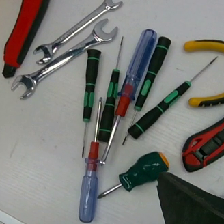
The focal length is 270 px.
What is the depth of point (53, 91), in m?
0.382
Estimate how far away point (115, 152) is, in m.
0.352
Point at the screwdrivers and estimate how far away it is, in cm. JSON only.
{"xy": [113, 102], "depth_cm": 35.1}
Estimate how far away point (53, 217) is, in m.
0.362
